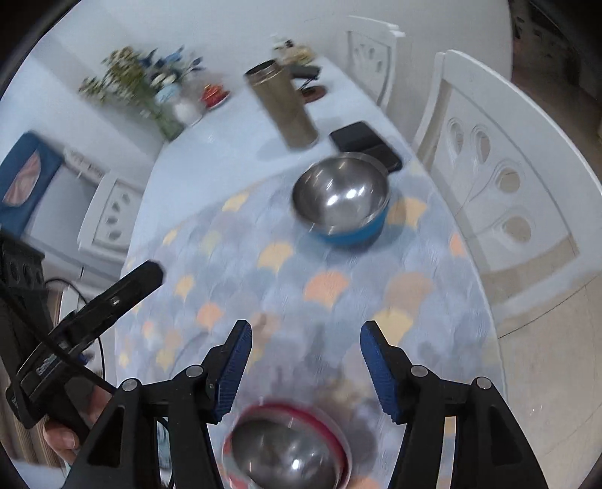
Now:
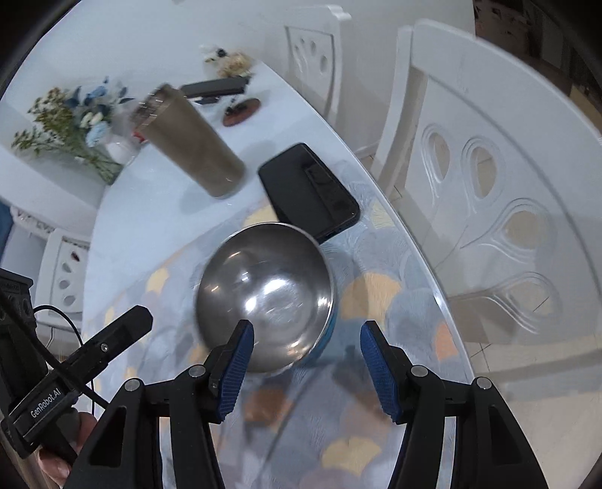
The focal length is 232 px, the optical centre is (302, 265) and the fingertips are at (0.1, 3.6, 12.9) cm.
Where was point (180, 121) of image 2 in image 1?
[282, 87]
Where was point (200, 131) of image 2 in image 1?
[295, 97]
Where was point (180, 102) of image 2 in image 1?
[284, 74]
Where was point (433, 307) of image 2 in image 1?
[448, 222]
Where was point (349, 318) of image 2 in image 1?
[392, 223]
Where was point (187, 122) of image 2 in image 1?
[285, 90]
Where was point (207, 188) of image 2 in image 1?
[288, 141]
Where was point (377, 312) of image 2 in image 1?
[412, 220]
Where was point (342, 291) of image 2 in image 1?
[390, 205]
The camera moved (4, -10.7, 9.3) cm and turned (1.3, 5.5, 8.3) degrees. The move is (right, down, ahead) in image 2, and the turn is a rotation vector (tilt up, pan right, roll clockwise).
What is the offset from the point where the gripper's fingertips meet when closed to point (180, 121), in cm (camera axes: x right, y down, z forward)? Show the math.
Match in image 1: (282, 87)
Lens distortion: too large to triangulate
Estimated depth ~ 19.1 cm
Right of the camera ~ -13.4 cm
Down from the camera ~ -15.9 cm
Offset = (right, down, depth) - fingertips = (-13.4, -15.9, 19.1) - (0.1, 3.6, 12.9) = (-13.5, -19.5, 6.2) cm
Would the fingertips close on that exact spot? no
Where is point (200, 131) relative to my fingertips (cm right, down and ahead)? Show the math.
Match in image 1: (295, 97)
Lens distortion: too large to triangulate
Estimated depth ~ 21.9 cm
Right of the camera ~ -12.0 cm
Down from the camera ~ -15.9 cm
Offset = (right, down, depth) - fingertips = (-12.0, -15.9, 21.9) - (0.1, 3.6, 12.9) = (-12.1, -19.5, 9.0) cm
Would the fingertips close on that exact spot? no
